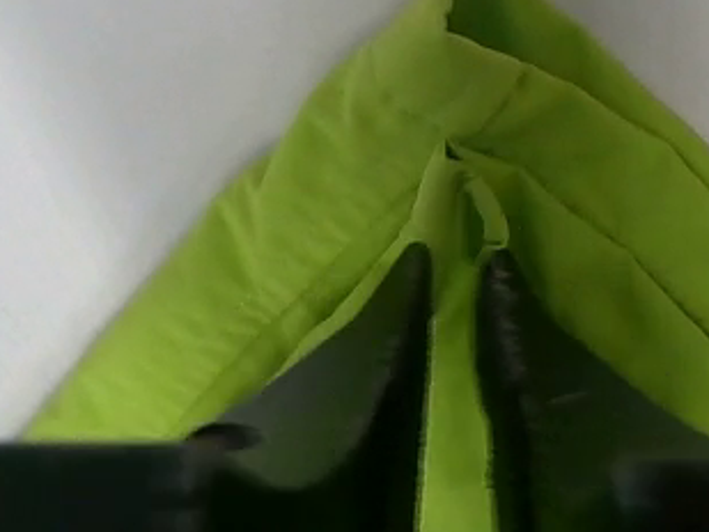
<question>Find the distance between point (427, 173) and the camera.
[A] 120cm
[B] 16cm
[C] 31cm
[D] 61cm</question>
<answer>B</answer>
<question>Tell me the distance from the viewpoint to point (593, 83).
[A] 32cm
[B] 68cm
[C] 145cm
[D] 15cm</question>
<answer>D</answer>
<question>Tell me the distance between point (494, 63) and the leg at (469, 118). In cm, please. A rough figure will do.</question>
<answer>1cm</answer>
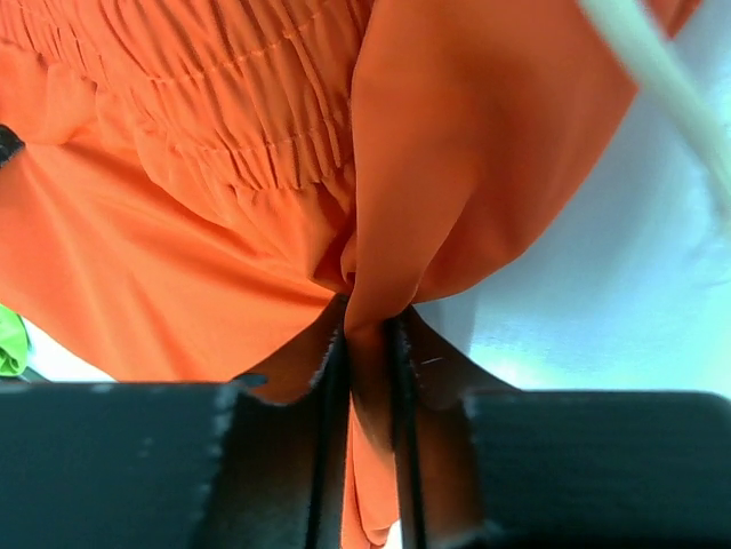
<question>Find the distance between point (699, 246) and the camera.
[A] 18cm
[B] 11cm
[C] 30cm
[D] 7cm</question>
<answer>B</answer>
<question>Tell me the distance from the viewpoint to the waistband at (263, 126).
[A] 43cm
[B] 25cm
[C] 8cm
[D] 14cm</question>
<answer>D</answer>
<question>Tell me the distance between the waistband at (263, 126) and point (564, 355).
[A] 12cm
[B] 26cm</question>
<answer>A</answer>
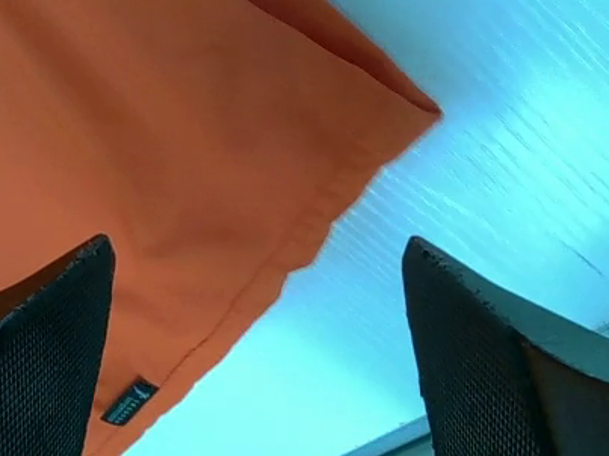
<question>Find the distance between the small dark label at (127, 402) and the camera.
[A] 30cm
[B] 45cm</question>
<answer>A</answer>
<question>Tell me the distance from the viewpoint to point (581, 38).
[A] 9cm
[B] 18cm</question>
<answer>B</answer>
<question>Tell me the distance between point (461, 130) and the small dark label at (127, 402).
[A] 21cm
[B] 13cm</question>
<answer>A</answer>
